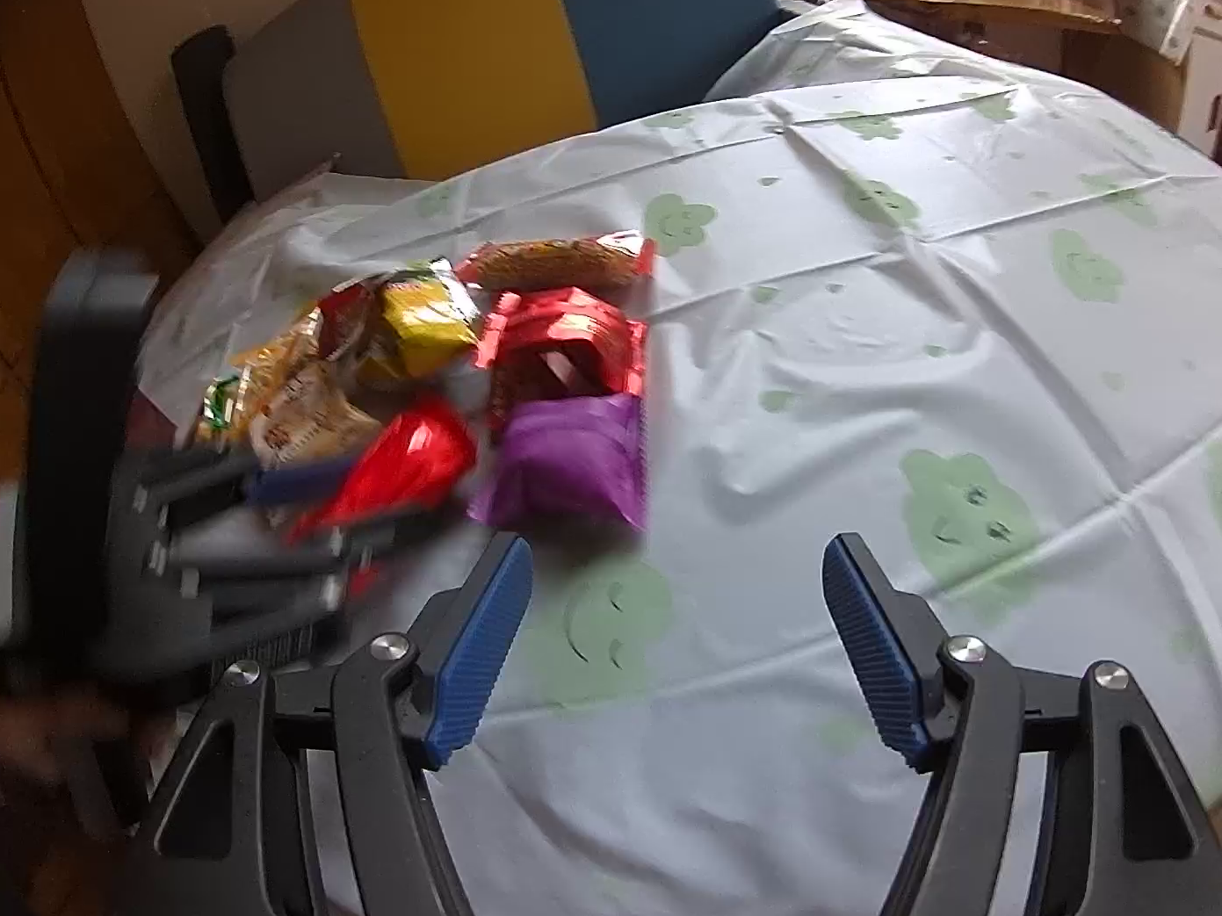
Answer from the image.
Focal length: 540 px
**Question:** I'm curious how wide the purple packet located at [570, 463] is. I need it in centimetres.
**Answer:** roughly 5.2 centimetres

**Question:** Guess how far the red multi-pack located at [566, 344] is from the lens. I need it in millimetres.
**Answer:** About 206 millimetres.

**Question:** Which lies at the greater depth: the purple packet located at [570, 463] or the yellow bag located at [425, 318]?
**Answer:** The yellow bag is further away.

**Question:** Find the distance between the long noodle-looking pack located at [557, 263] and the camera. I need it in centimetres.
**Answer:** Maybe 26.7 centimetres.

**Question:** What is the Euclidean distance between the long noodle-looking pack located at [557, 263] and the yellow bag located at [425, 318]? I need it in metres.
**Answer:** I get 0.073 metres.

